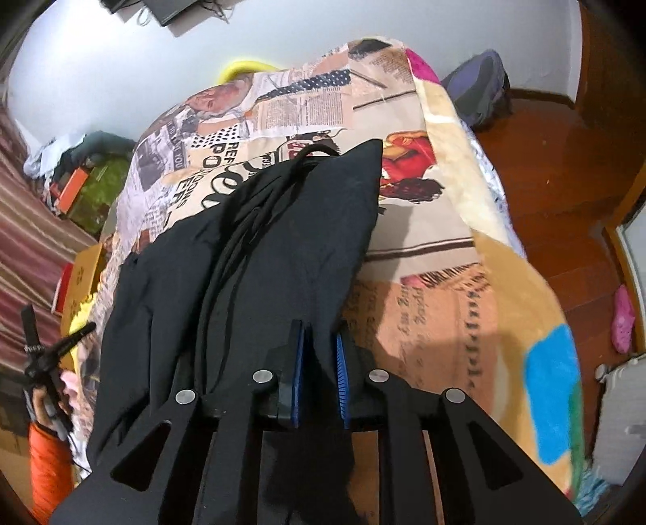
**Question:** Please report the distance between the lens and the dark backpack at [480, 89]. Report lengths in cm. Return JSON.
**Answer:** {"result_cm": 70.1}

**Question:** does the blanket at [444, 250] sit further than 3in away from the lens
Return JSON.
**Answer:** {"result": true}

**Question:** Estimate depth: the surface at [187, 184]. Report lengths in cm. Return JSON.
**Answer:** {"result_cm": 35.8}

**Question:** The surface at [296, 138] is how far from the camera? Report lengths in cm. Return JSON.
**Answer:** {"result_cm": 39.9}

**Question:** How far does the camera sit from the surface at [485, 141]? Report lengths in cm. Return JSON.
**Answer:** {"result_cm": 83.9}

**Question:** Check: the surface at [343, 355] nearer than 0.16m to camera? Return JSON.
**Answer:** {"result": true}

